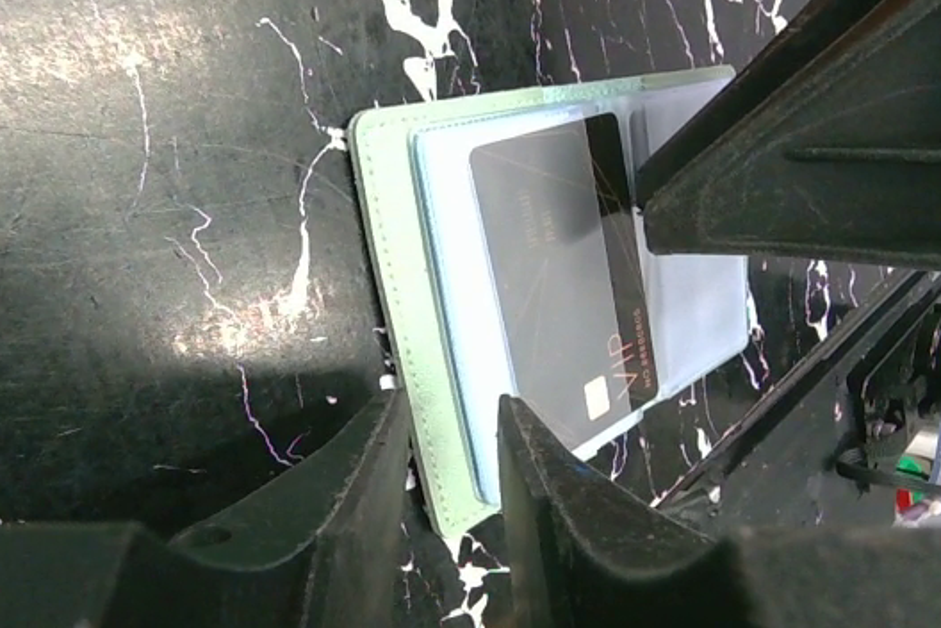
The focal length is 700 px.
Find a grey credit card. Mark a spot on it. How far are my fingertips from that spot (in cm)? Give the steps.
Where the fingertips would meet: pixel (450, 412), depth: about 14.9 cm
Grey credit card: pixel (553, 188), depth: about 17.9 cm
Ahead = object depth - fingertip depth = 17.9 - 14.9 = 3.0 cm
Right of the fingertips: about 2.6 cm
Down from the fingertips: about -5.4 cm
Total distance = sqrt(ahead^2 + right^2 + down^2) = sqrt(3.0^2 + 2.6^2 + (-5.4)^2) = 6.7 cm
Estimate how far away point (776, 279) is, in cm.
28.6
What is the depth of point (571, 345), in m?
0.188
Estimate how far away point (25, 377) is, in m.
0.117
